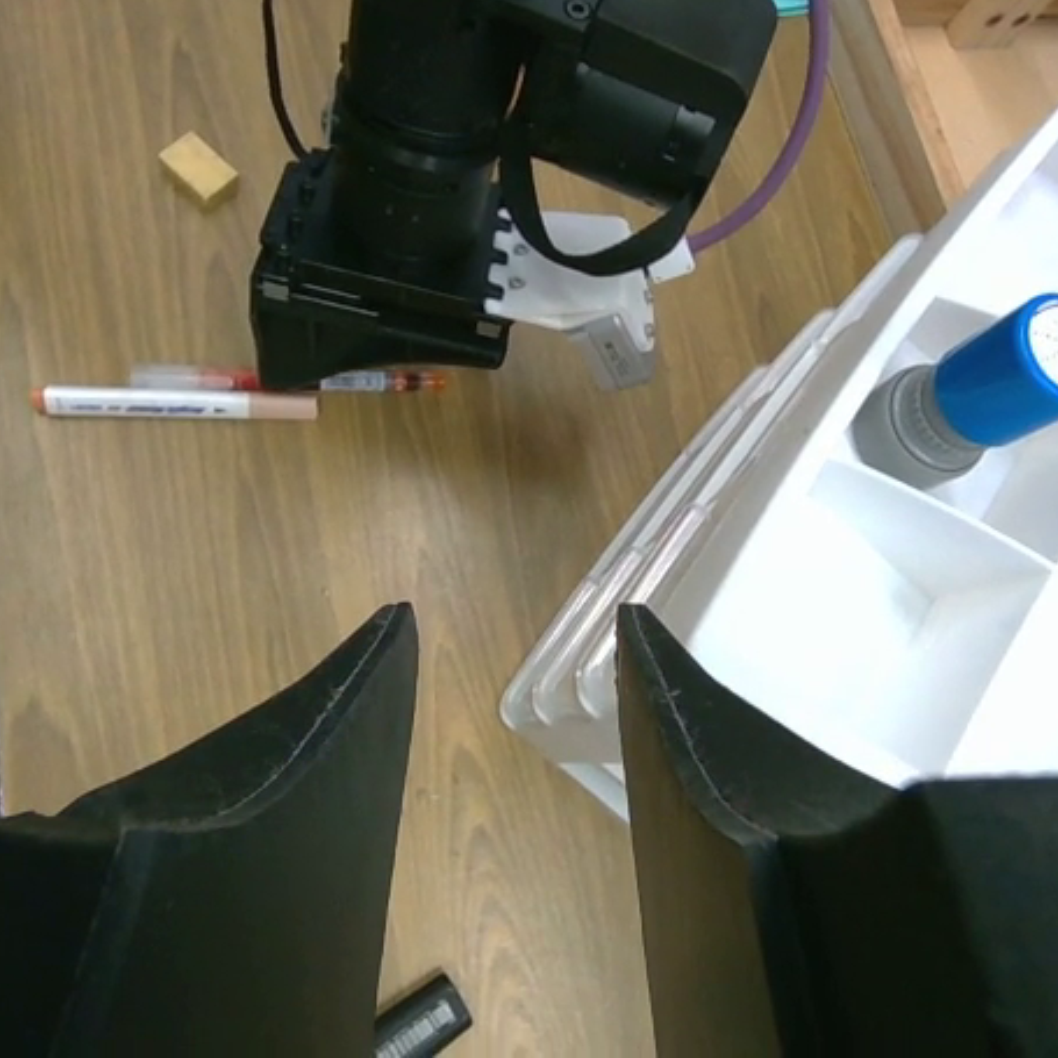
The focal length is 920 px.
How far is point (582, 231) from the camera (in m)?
0.332
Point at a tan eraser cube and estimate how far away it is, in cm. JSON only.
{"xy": [201, 173], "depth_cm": 43.7}
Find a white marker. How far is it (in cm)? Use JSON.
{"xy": [56, 401], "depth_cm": 39.8}
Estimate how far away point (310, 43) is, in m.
0.485
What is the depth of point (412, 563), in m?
0.425
